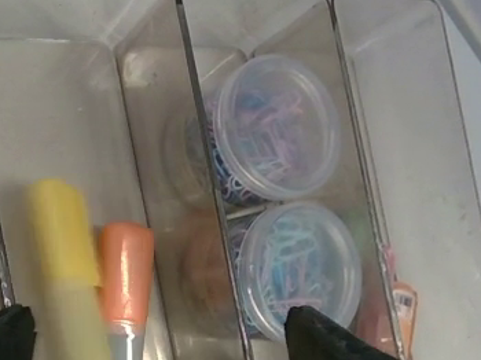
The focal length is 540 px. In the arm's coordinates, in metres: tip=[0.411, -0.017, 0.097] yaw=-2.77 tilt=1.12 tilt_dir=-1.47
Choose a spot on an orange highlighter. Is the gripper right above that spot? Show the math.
Orange highlighter: at (125, 242)
Going straight down, the gripper lands at: (75, 325)
Gap right in the picture ~ 0.018 m
Gap up in the picture ~ 0.034 m
Picture right, in the arm's axes = (cos(yaw), sin(yaw)) = (cos(-2.77), sin(-2.77)) = (-0.932, -0.363)
Picture up, in the arm's axes = (-sin(yaw), cos(yaw)) = (0.363, -0.932)
Move = gap right * picture right + gap up * picture up = 0.018 * (-0.932, -0.363) + 0.034 * (0.363, -0.932) = (-0.004, -0.038) m
Goal = tip + move = (0.411, -0.017) + (-0.004, -0.038) = (0.407, -0.055) m
Length of the move = sqrt((-0.004)**2 + (-0.038)**2) = 0.038 m
Lined up (within 0.02 m)? 0.038 >= 0.02, so no
